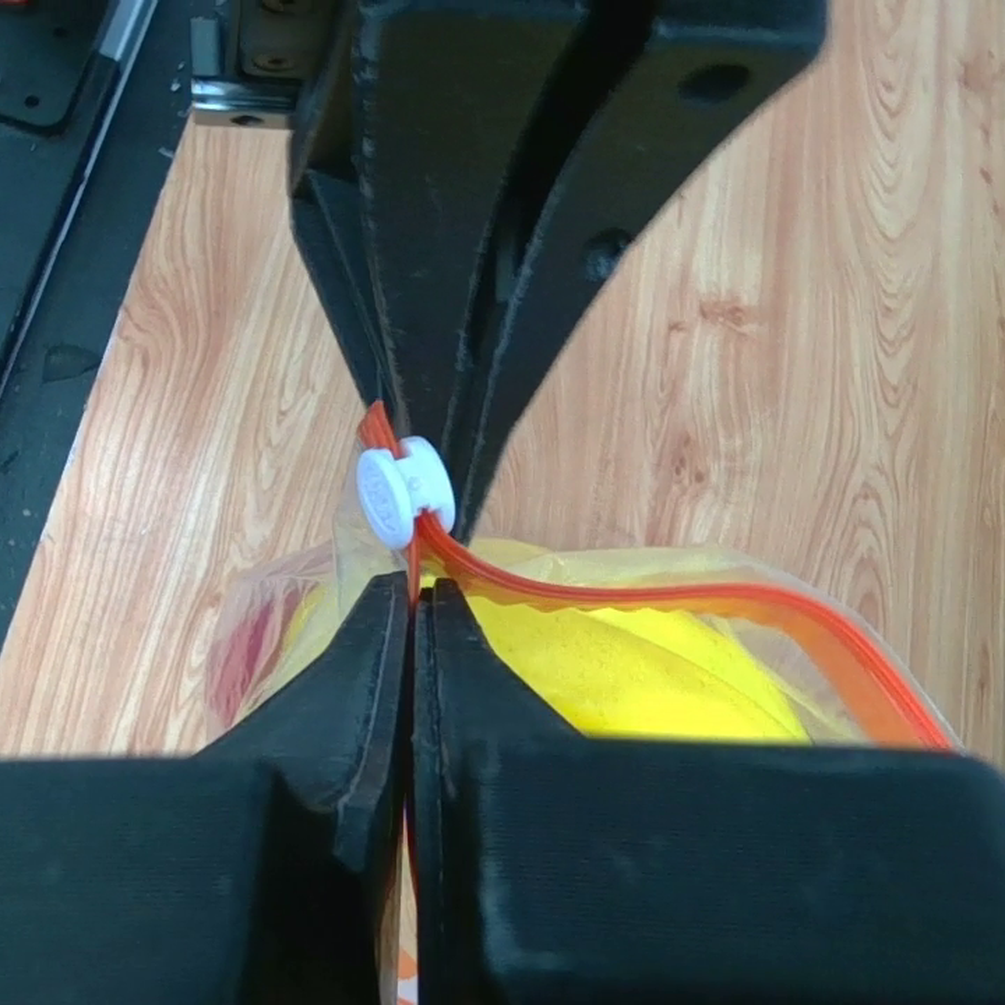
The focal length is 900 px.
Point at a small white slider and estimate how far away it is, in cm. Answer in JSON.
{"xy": [402, 490], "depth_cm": 13.6}
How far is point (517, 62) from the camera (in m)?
0.09
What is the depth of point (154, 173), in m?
0.42
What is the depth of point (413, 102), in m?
0.10
